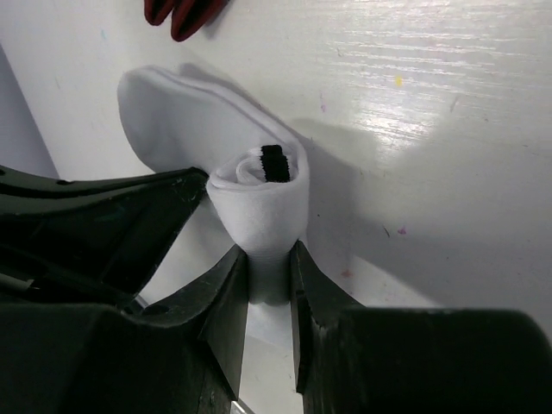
Relative to the camera, the spot at pixel (347,182) sits at a depth of 14 cm.
Measured from the camera, the farther of the spot at pixel (325,188) and the spot at pixel (403,199) is the spot at pixel (325,188).
In camera coordinates, the spot at pixel (166,92) has a depth of 17 cm.
The distance between the lens and the spot at pixel (15,144) is 56 cm.
The estimated distance from the spot at pixel (325,188) to the spot at pixel (419,213) is 4 cm.
